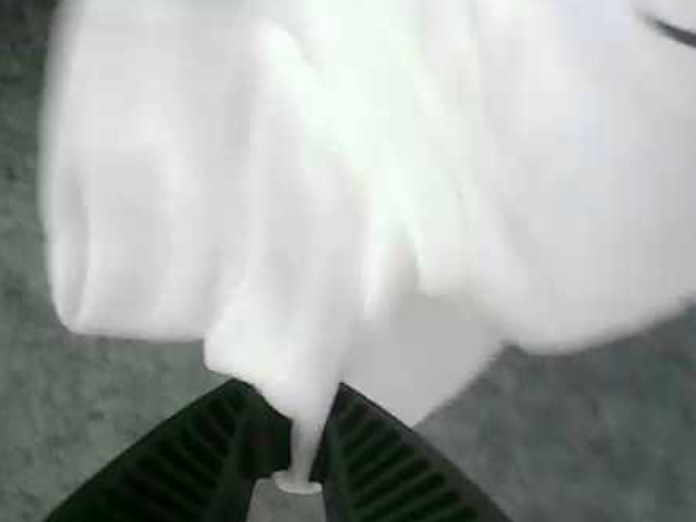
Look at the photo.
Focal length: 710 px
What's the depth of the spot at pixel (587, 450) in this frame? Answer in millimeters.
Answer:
Around 239 millimeters
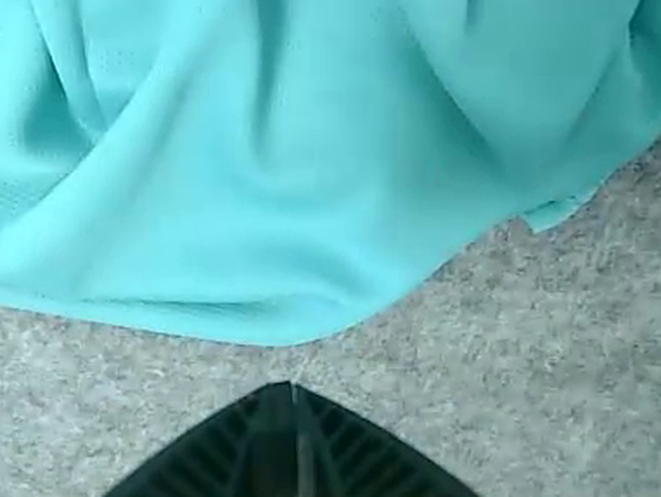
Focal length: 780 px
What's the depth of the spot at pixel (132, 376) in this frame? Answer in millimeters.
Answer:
Around 208 millimeters
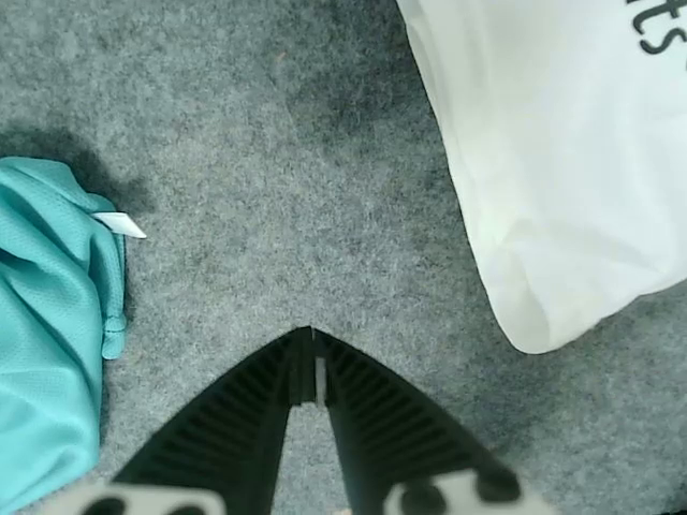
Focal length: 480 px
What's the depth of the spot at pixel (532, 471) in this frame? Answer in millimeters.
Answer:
Around 238 millimeters
